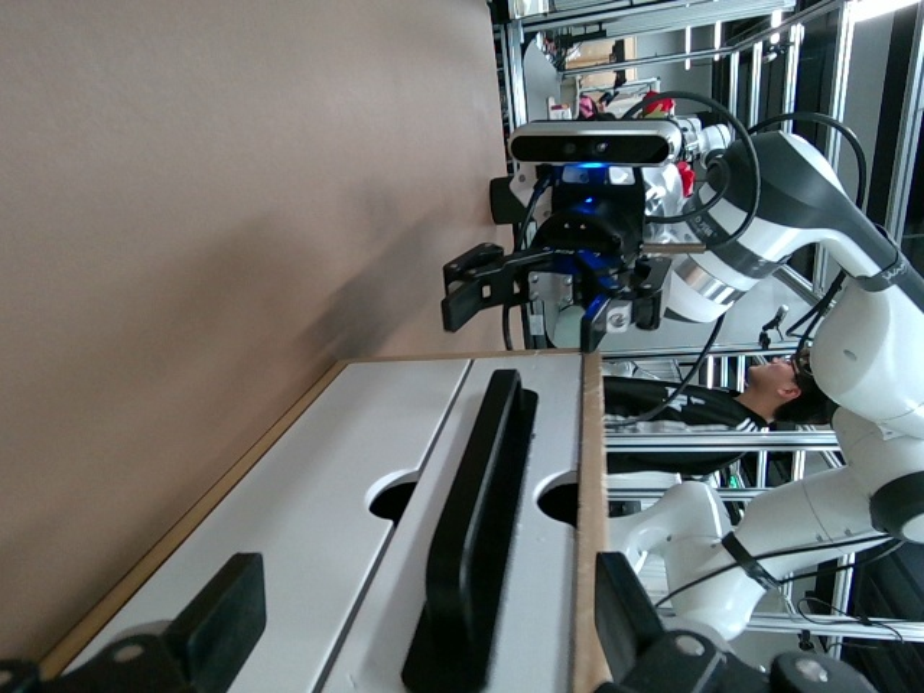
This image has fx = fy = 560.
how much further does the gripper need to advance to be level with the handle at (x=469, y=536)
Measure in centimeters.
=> 4.4 cm
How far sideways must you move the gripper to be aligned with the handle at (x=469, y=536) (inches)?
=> 0.5 in right
